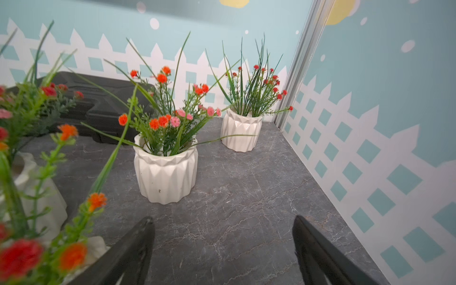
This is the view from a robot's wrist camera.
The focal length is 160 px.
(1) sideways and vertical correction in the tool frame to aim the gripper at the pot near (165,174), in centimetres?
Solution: 7.9 centimetres to the left, 4.4 centimetres down
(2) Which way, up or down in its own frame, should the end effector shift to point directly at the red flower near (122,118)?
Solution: up
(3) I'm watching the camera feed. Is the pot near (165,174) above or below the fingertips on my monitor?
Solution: above
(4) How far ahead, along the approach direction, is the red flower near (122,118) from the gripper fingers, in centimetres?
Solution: approximately 8.5 centimetres
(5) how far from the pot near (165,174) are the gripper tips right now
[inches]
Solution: approximately 5.4 inches
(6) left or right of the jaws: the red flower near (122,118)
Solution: left
